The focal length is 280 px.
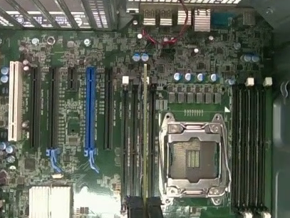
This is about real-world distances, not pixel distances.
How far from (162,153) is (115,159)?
53 mm

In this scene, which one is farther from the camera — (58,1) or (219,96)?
(219,96)

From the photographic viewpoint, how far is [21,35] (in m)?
0.30

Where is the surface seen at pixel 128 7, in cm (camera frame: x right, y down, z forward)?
(-1.7, -10.5, 28.6)

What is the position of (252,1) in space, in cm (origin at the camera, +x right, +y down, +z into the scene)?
(10.2, -10.3, 27.0)

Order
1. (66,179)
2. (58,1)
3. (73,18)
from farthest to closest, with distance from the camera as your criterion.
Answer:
(66,179)
(73,18)
(58,1)

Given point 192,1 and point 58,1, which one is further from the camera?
point 192,1

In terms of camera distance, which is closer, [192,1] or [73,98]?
[192,1]

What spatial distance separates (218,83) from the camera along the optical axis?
1.055ft

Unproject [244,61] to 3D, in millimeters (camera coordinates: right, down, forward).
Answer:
(113, -55, 321)

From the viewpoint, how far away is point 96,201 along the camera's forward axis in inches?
12.29

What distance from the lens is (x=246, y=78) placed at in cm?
31.0

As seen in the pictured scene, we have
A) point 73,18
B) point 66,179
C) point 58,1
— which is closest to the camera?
point 58,1

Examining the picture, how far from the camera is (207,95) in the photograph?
0.32m

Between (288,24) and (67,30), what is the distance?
0.23 meters

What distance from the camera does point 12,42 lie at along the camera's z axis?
0.30 meters

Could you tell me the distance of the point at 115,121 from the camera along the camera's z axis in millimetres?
313

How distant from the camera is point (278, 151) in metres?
0.32

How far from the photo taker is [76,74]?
1.016 ft

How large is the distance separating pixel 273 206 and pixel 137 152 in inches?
6.46

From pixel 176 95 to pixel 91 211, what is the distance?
0.524 feet

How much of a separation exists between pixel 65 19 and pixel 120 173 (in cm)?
17.4

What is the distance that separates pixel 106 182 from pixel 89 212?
1.54 inches
